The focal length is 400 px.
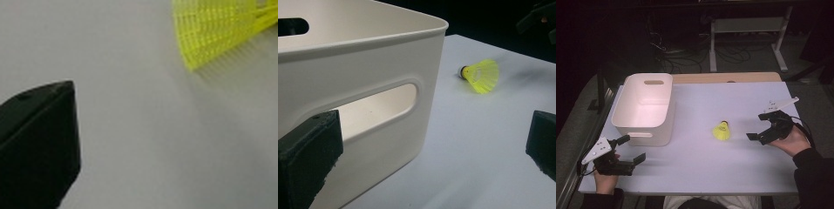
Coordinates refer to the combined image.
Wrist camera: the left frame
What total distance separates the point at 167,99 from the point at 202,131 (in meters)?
0.027

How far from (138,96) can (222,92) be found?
0.046 meters

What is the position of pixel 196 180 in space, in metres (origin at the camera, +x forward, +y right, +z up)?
(0.194, 0.028, -0.036)

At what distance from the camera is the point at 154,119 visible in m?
0.214

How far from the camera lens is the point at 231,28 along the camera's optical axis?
7.49 inches

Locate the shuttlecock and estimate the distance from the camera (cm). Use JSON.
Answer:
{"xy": [233, 13], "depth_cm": 18.7}

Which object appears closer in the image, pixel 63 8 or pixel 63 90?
pixel 63 90

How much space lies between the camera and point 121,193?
202 millimetres

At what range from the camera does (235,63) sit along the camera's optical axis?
0.216m

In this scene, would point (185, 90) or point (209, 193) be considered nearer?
point (209, 193)

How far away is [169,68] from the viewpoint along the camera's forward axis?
0.226 meters

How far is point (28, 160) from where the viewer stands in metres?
0.079

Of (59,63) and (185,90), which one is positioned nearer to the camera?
(185,90)

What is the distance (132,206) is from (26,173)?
4.94 inches

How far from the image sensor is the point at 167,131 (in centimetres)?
20.9

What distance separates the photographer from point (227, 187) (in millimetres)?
188

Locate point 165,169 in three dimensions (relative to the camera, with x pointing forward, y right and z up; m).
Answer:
(0.201, 0.014, -0.032)

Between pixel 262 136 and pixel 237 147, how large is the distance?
0.014 m
